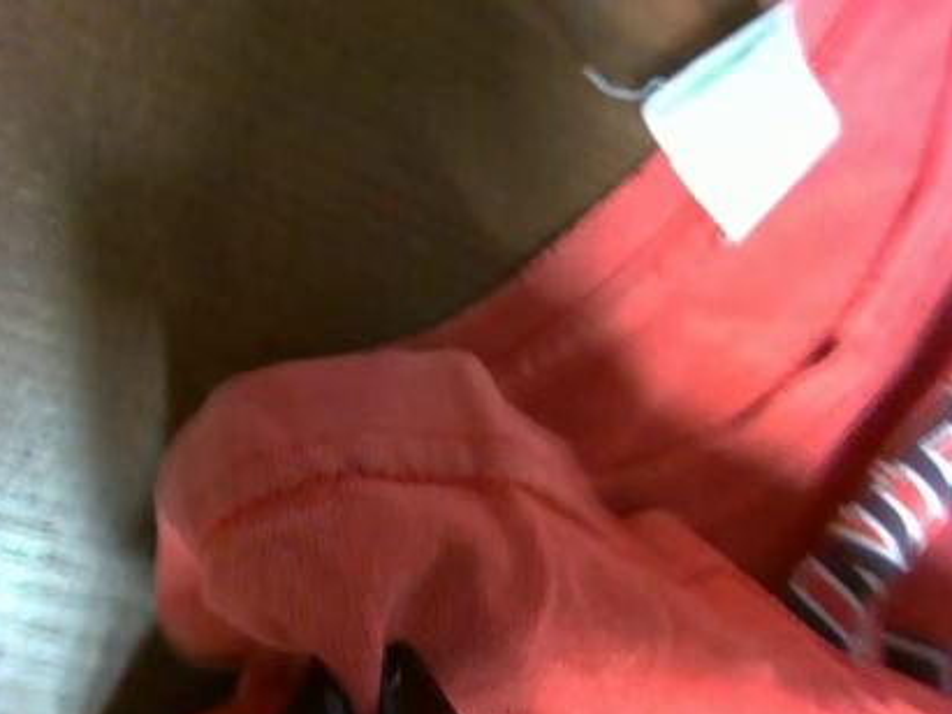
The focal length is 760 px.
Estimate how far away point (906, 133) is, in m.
0.167
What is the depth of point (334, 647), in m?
0.090
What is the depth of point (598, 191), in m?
0.150
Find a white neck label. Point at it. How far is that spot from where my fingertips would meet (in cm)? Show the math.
Where the fingertips would meet: at (360, 685), depth ~ 9.5 cm
White neck label: at (744, 128), depth ~ 15.3 cm
Forward = object depth - fingertip depth = 15.3 - 9.5 = 5.8 cm
Right of the fingertips ~ 7.8 cm
Down from the fingertips ~ -9.3 cm
Straight-line distance = sqrt(forward**2 + right**2 + down**2) = sqrt(5.8**2 + 7.8**2 + (-9.3)**2) = 13.5 cm
